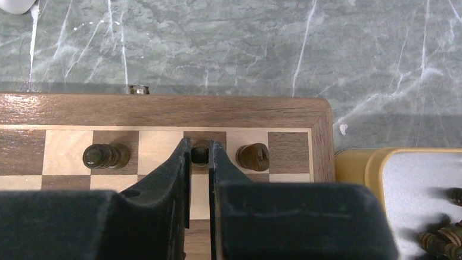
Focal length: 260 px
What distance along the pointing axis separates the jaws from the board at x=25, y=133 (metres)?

0.019 metres

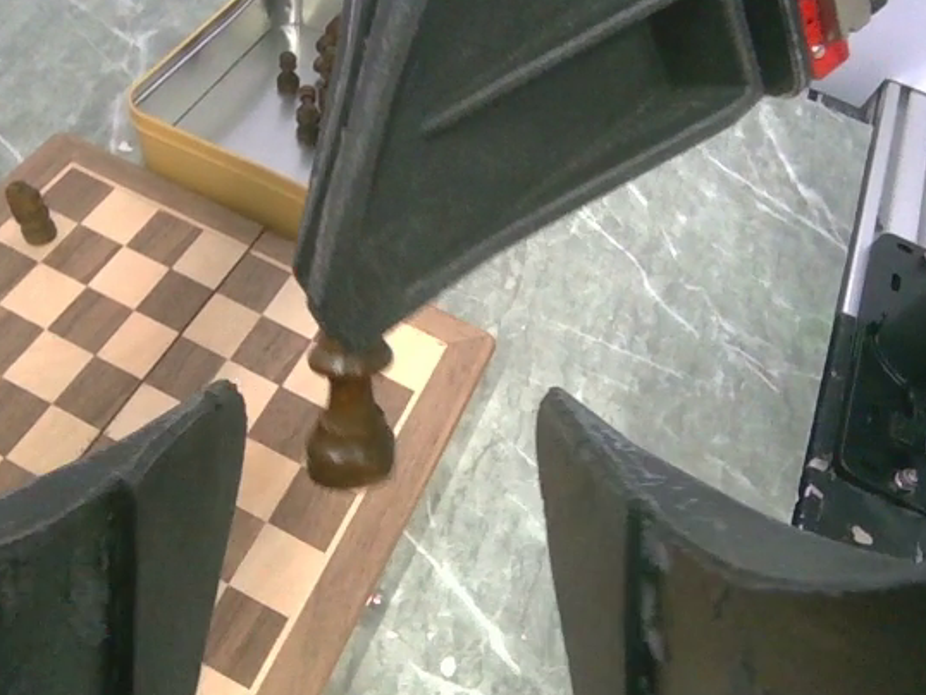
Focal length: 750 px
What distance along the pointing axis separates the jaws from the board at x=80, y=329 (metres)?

0.146 metres

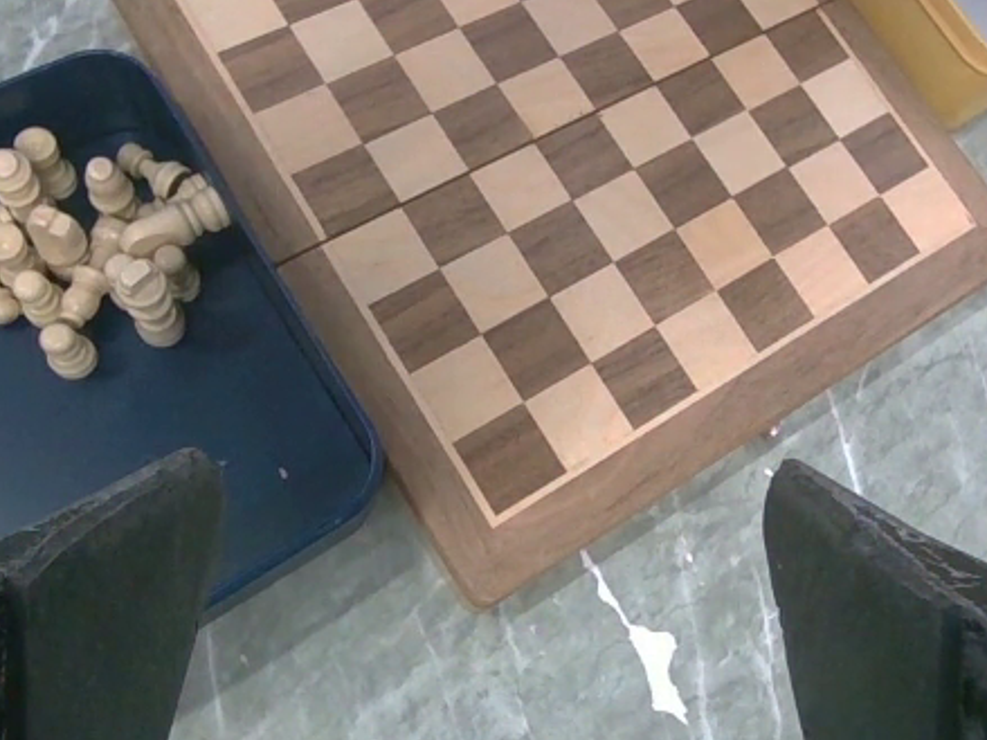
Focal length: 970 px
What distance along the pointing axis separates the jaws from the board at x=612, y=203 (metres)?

0.212 metres

